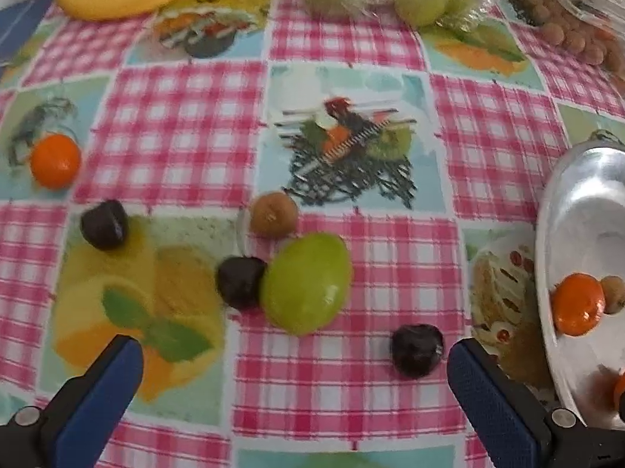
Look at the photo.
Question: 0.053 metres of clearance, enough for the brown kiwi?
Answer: Yes.

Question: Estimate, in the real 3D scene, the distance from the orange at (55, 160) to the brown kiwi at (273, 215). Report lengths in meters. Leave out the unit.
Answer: 0.151

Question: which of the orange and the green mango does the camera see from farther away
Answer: orange

